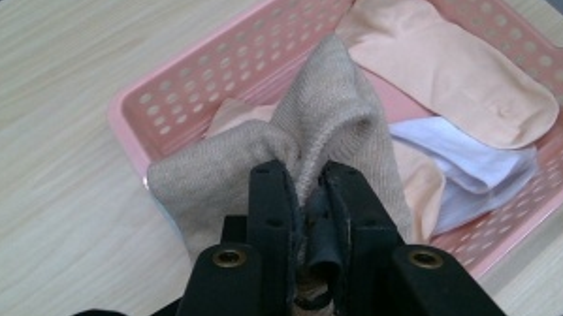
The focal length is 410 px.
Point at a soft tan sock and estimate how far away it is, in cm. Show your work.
Location: (443, 66)
Opposite edges: (354, 8), (545, 131)
Apparent size = sqrt((545 - 354)^2 + (131 - 8)^2) = 227 px
Physical size ≈ 17.8 cm
Depth = focal length * physical size / apparent size = 410 * 17.8 / 227 = 32.1 cm
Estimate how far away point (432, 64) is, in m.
0.340
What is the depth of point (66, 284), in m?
0.296
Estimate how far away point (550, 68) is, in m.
0.304
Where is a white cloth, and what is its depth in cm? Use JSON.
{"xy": [488, 172], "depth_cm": 27.9}
